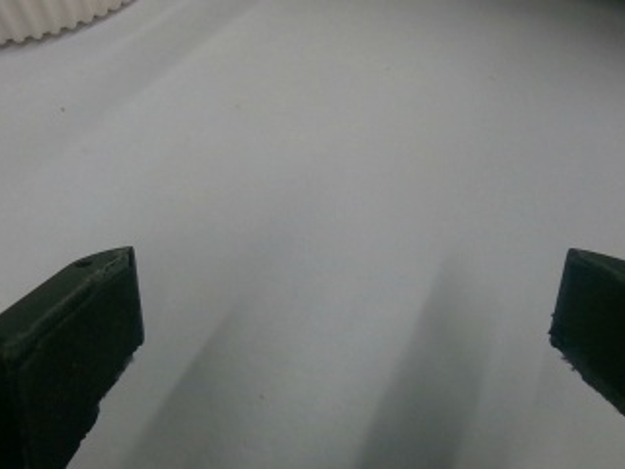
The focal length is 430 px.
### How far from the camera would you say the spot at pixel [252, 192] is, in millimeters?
About 152 millimeters from the camera.

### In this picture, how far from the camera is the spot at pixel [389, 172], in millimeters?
Its depth is about 163 millimeters.

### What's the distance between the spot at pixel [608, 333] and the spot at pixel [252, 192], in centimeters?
Roughly 11.1 centimeters.

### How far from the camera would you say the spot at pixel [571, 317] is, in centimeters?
Its depth is about 8.2 centimeters.

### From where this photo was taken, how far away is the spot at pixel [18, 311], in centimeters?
Roughly 6.1 centimeters.

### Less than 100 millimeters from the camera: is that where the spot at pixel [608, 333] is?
Yes

